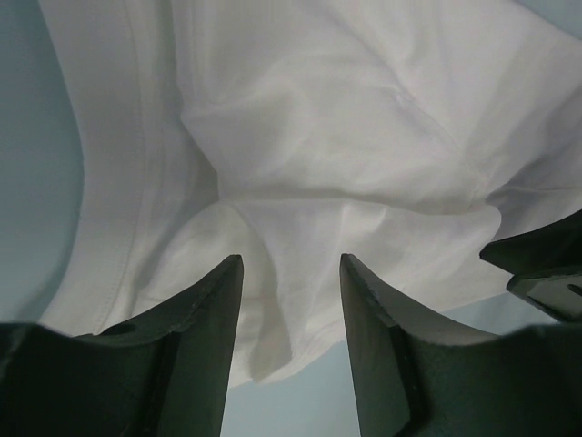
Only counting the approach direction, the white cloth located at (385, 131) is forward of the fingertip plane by 6.6 centimetres.
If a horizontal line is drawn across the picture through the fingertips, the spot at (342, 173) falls above it.
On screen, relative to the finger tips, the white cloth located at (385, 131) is higher.
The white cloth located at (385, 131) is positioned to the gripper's right.
